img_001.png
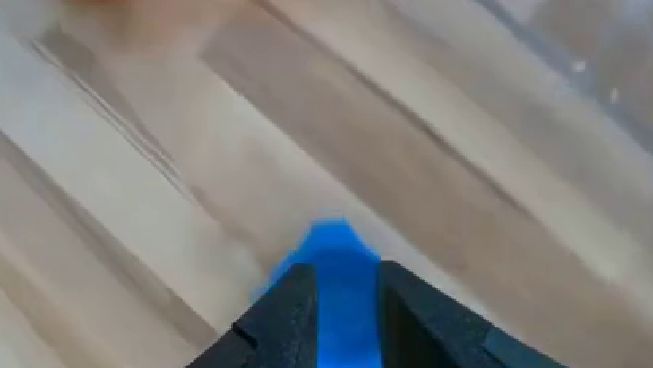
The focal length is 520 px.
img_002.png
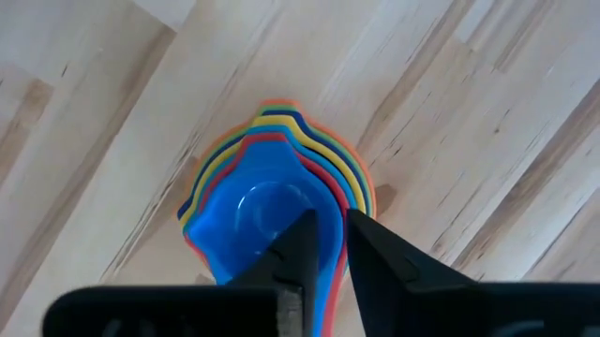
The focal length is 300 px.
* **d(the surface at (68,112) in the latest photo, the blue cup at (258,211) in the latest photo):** 14.9 cm
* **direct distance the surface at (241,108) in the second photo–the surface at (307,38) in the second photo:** 5.6 cm
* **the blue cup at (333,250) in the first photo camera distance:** 22.0 cm
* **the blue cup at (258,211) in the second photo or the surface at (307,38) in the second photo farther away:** the surface at (307,38) in the second photo
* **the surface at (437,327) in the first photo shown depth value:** 7.4 cm
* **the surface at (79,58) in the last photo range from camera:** 17.8 cm
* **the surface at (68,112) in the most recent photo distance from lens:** 18.2 cm
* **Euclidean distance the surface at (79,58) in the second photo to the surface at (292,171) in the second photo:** 16.0 cm
